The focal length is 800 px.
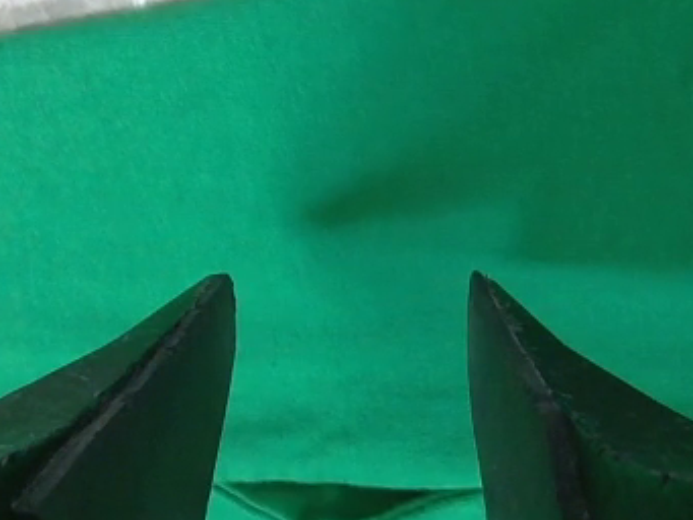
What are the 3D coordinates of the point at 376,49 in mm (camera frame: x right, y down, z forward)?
(6, -39, 147)

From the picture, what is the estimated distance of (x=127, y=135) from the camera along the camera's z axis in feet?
0.551

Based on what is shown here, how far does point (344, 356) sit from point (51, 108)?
8.4 centimetres

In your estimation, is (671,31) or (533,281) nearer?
(671,31)

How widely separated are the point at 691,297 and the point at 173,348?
4.12 inches

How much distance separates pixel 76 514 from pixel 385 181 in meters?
0.098

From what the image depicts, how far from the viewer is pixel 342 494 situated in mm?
209

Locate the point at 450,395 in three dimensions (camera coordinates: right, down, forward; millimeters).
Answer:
(24, 31, 186)

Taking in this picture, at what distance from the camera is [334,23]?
0.478 ft

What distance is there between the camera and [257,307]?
0.183 meters

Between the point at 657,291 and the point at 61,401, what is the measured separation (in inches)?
4.60

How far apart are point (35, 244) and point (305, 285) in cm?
6.5

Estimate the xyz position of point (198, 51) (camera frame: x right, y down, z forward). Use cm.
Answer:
(-2.9, -4.1, 15.5)

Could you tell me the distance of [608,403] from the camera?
0.087 m

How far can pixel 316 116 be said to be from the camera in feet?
0.512

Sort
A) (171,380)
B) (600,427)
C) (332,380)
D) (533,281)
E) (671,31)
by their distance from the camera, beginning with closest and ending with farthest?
(600,427), (171,380), (671,31), (533,281), (332,380)

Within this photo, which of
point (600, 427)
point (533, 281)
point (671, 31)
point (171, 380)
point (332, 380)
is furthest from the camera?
point (332, 380)

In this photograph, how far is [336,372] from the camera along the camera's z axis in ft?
0.619

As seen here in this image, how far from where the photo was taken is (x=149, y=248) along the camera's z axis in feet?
0.598

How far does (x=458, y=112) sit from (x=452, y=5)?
2.0cm

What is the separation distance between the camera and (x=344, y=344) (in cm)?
18.4

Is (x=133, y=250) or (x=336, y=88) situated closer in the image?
(x=336, y=88)

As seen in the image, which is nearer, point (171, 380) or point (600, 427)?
point (600, 427)
